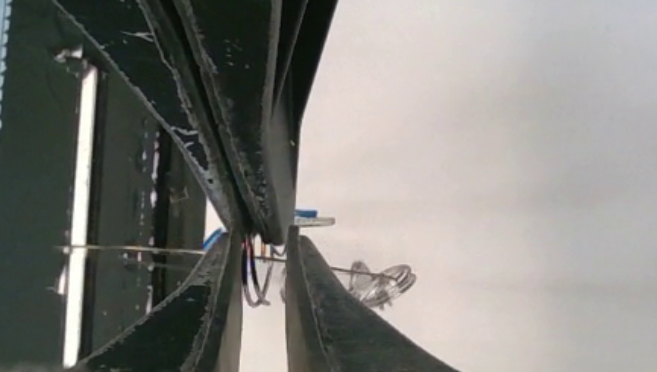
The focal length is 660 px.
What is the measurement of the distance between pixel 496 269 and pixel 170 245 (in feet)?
0.76

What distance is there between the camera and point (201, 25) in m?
0.10

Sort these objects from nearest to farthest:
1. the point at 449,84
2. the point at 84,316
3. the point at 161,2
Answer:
1. the point at 161,2
2. the point at 84,316
3. the point at 449,84

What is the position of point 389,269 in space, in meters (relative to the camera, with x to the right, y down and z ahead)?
(0.041, 0.058, 0.466)

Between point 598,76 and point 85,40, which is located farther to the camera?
point 598,76

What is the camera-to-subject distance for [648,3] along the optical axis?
505mm

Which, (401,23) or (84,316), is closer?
(84,316)

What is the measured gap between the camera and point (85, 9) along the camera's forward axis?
10.1 cm

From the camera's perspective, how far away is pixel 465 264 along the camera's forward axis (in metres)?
0.47

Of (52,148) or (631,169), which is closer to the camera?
(52,148)

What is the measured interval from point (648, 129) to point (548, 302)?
0.480 ft

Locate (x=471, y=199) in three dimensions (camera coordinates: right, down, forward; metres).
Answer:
(0.100, 0.009, 0.476)

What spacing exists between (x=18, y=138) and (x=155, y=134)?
0.10 metres

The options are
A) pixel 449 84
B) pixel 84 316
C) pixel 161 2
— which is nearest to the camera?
pixel 161 2

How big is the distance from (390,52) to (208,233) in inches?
7.39

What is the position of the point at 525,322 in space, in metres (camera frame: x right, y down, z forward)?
(0.135, 0.094, 0.467)

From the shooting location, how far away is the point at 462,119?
19.04 inches

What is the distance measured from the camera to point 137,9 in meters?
0.10

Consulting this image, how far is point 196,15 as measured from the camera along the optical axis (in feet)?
0.33

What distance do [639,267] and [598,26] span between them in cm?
17.8

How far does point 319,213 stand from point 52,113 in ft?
0.68

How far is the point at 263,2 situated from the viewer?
0.10 meters

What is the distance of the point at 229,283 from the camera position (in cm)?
11.1
